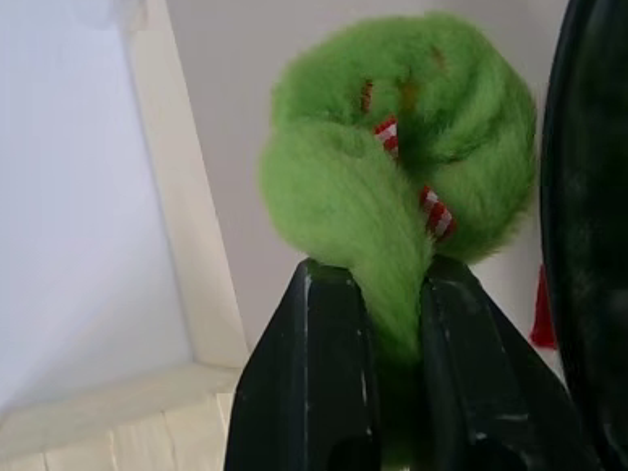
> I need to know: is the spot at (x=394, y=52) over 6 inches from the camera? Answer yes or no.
No.
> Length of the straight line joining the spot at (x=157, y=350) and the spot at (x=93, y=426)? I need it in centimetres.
22.1 centimetres.
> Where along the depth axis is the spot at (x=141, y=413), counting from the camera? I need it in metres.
0.427 metres.
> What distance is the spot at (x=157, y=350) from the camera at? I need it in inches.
25.4 inches.
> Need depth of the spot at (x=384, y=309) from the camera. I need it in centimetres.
7.7 centimetres.
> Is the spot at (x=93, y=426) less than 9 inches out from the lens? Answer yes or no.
No.
